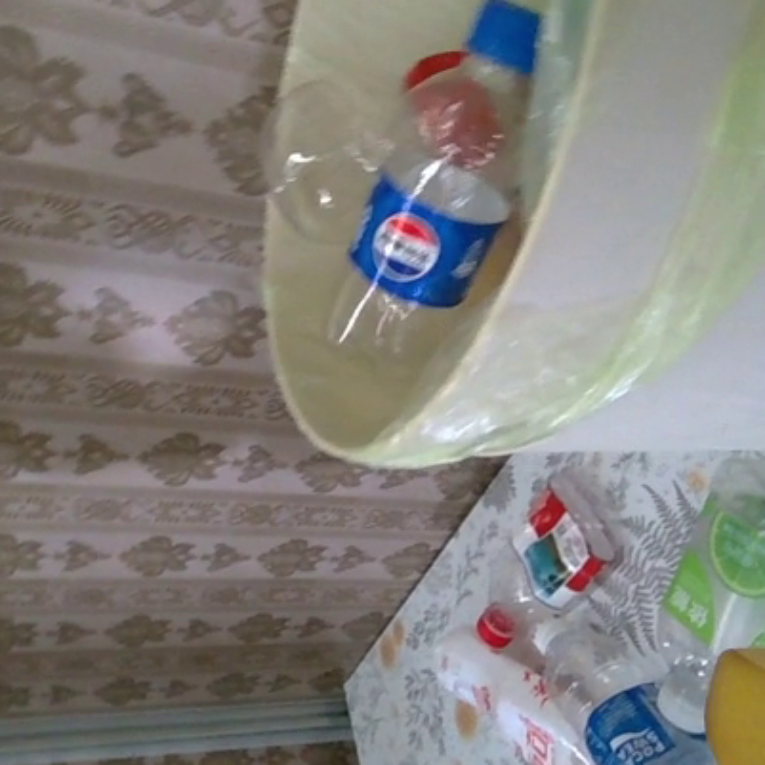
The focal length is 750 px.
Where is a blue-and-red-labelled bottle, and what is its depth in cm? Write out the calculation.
Pixel: (435, 212)
Opposite edges: (384, 368), (506, 1)
Size in the image = sqrt((506 - 384)**2 + (368 - 1)**2) = 387 px
True size ~ 14.3 cm
Depth = focal length * true size / size in the image = 750 * 14.3 / 387 = 27.7 cm
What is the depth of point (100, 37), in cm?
37.4
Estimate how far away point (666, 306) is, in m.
0.192
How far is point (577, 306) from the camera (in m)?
0.187
